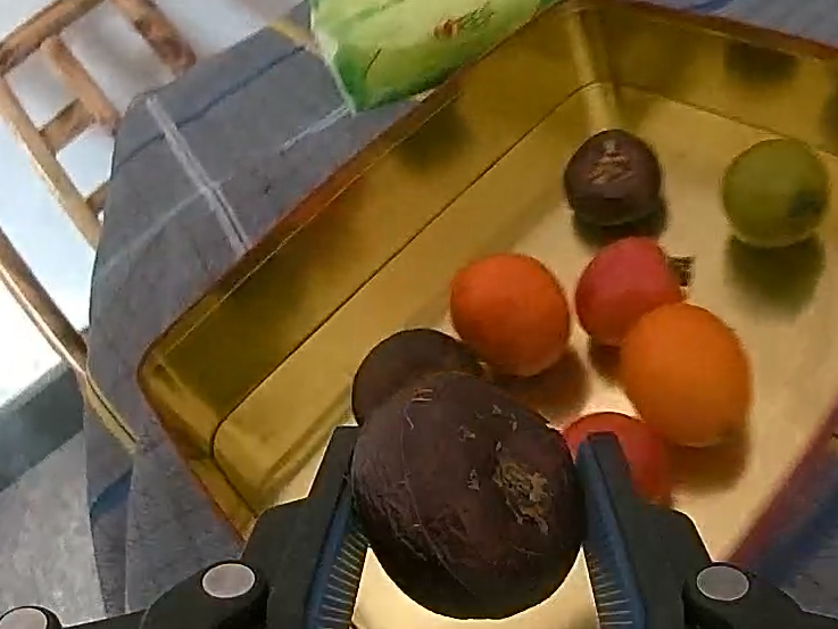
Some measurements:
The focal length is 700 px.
1. Someone told to hand over the right one of the orange fruit at (686,377) and the dark brown fruit at (465,483), as seen in this photo, gives the orange fruit at (686,377). Was that wrong?
No
2. Suppose the image is a map with north at the top. Is the green tissue pack north of the orange fruit at (686,377)?
Yes
3. Sweeping the orange fruit at (686,377) away from the green tissue pack means moving it which way in the image, left or right?
Right
